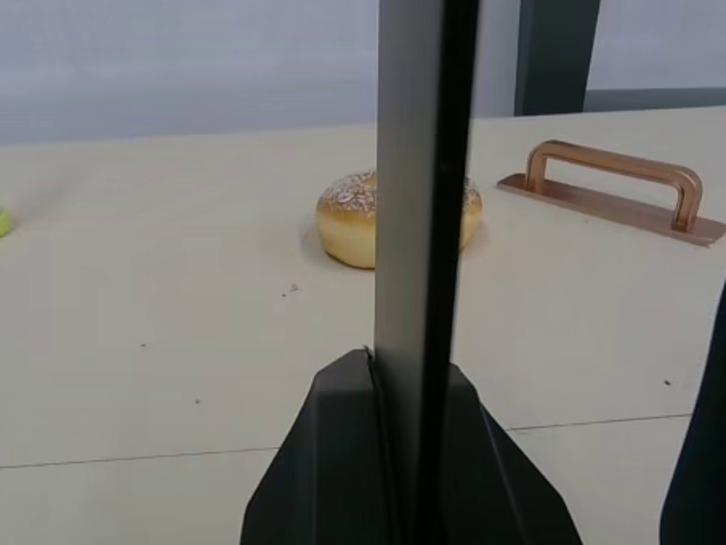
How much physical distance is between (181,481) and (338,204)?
19.6 cm

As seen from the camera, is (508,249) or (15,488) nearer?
(15,488)

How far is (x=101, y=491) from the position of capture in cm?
20.7

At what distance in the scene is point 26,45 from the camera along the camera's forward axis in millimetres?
691

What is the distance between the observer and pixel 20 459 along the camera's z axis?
0.721 feet

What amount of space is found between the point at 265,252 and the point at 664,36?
1.988 feet

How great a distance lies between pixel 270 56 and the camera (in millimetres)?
728

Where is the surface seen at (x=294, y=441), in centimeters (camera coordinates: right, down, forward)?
(-0.8, 1.9, 7.1)

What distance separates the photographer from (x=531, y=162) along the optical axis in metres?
0.455

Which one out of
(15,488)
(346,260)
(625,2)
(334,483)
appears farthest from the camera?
(625,2)

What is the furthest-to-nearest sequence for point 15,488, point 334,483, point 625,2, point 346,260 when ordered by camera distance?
point 625,2 > point 346,260 > point 15,488 > point 334,483

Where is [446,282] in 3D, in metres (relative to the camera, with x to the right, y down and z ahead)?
(0.008, 0.001, 0.058)

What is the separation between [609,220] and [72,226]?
1.180ft

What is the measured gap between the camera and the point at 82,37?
0.694 metres

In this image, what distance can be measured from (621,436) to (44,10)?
0.715 meters

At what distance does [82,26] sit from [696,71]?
708mm

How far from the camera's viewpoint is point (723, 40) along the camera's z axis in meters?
0.758

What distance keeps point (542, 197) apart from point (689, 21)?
1.481ft

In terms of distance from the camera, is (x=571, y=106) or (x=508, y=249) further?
(x=571, y=106)

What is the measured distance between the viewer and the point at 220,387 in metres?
0.261

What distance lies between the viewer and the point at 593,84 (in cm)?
76.4

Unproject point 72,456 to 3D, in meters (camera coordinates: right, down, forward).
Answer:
(-0.107, 0.067, 0.222)

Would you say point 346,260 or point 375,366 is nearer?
point 375,366
